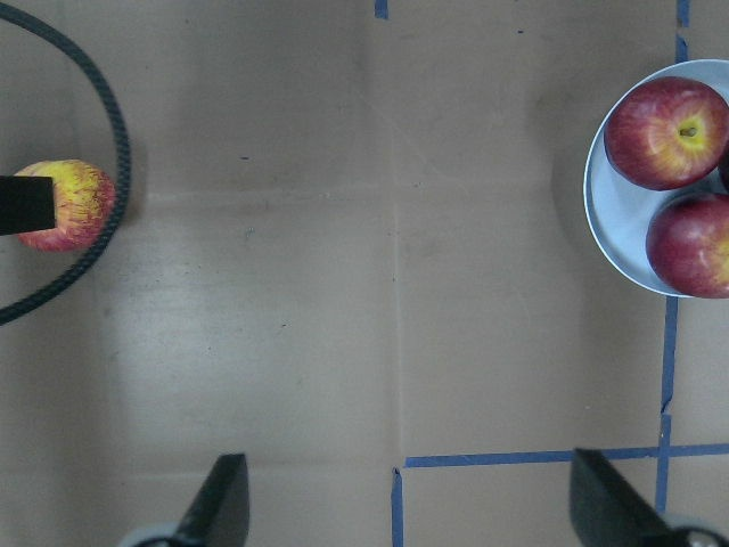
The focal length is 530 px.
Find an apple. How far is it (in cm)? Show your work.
Pixel: (666, 131)
Edges: (666, 76), (666, 189)
Size in pixels = 189 - 76 = 113 px
Actual size: about 7.7 cm
Depth = focal length * actual size / size in pixels = 530 * 7.7 / 113 = 36.1 cm
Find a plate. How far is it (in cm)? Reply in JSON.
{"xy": [621, 207], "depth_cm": 42.7}
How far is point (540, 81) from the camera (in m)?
0.42
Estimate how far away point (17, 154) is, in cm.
42.5
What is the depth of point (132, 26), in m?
0.41
